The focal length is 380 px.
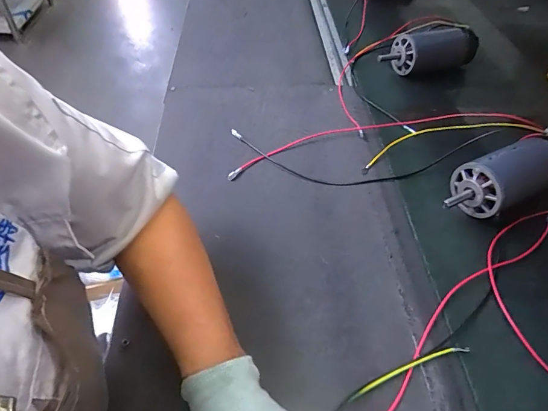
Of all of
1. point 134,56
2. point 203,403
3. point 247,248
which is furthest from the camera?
point 134,56

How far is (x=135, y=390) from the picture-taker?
1.228 ft

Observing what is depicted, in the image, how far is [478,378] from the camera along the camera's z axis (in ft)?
1.204

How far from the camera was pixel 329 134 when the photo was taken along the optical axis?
60.9 centimetres

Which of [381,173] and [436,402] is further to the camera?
[381,173]

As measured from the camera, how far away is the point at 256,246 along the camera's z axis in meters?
0.466

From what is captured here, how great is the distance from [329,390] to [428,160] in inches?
14.52

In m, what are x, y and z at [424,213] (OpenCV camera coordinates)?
(0.203, 0.011, 0.507)

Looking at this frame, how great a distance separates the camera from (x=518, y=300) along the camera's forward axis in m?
0.431

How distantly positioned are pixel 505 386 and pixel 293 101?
51.7 cm

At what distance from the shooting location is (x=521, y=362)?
383 millimetres

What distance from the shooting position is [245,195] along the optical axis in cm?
52.2

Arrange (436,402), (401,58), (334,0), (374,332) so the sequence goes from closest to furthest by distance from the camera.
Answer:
(436,402)
(374,332)
(401,58)
(334,0)

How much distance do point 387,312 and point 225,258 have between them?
19.2 centimetres

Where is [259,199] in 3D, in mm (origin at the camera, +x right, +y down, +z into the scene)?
(-19, -8, 519)

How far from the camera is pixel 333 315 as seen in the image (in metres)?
0.409

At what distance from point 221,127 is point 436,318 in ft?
1.379

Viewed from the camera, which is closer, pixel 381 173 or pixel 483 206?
pixel 483 206

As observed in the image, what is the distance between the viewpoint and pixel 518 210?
1.644ft

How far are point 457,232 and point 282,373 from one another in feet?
0.946

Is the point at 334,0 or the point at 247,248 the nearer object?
the point at 247,248

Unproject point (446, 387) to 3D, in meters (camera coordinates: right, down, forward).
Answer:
(0.165, 0.173, 0.360)

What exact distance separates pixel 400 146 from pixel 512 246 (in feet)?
0.697
